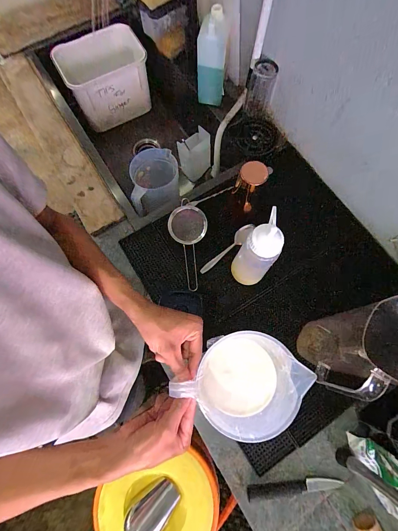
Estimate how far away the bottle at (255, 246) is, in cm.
54.9
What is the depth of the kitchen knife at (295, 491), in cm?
53.4
